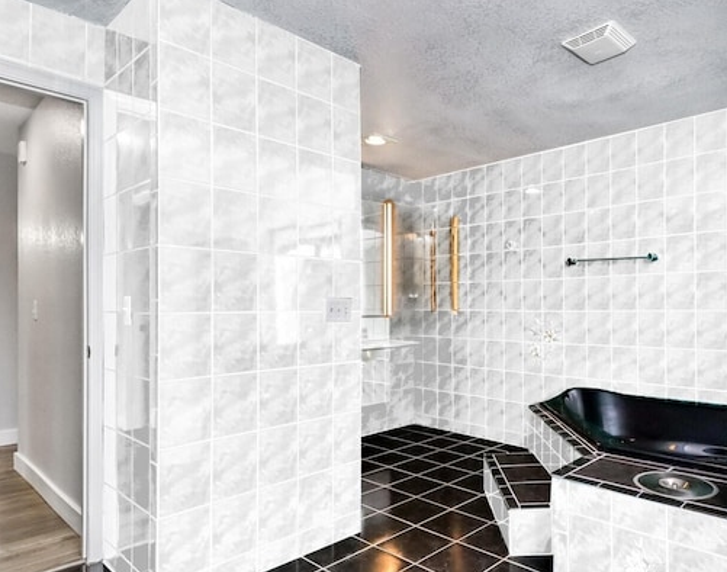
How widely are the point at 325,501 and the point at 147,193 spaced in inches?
60.9

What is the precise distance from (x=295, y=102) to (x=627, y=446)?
285cm

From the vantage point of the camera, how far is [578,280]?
147 inches

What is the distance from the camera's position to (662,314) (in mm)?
3304

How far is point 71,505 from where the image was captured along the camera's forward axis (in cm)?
267

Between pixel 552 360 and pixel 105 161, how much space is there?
317 centimetres

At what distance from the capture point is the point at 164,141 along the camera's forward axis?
6.40ft

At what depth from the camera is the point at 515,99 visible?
2990 mm

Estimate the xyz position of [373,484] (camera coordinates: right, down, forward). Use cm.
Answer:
(7, 126, 322)

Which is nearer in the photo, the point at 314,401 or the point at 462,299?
the point at 314,401

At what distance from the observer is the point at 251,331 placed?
216 cm

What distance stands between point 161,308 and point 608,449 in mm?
2436

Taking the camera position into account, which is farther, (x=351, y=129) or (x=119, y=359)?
(x=351, y=129)

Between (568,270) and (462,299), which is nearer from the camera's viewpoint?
(568,270)

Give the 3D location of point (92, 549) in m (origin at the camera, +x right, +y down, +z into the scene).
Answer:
(-1.17, 1.14, 2.22)

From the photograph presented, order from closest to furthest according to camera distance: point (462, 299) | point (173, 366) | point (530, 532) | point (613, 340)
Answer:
1. point (173, 366)
2. point (530, 532)
3. point (613, 340)
4. point (462, 299)

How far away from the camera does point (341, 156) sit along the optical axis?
101 inches

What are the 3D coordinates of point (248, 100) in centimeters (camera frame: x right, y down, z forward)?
(-47, -76, 220)

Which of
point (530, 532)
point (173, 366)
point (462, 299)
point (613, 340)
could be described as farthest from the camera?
point (462, 299)

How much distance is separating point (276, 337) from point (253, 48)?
120 centimetres

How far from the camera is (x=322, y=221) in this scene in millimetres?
2466

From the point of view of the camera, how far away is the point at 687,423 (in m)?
3.12

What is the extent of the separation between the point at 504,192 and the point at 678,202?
1.31m
